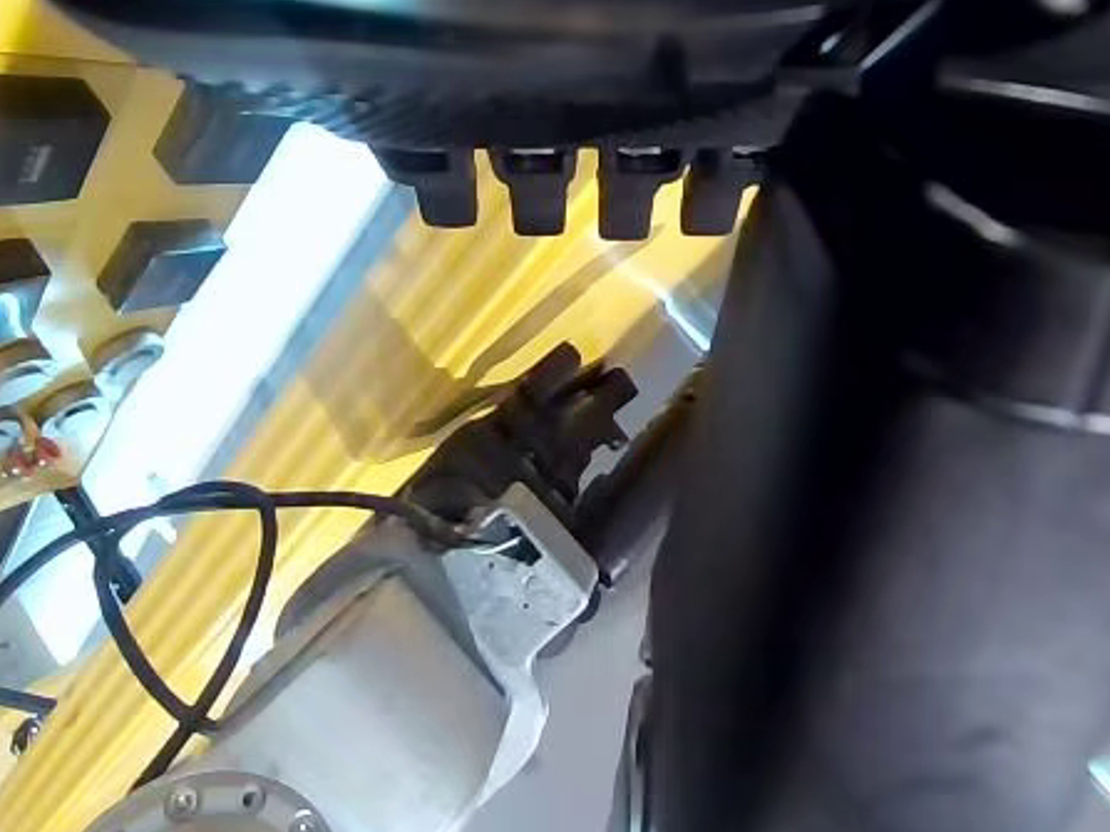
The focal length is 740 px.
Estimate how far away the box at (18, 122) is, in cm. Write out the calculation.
Real size ≈ 11.7 cm
Endpoints: (15, 205), (21, 78)
Size in the image = √((21 − 15)² + (205 − 78)²) = 127 px
Depth = focal length × real size / size in the image = 740 × 11.7 / 127 = 68.2 cm
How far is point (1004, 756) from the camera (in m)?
0.057
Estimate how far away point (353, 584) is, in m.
0.241
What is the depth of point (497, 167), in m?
0.137
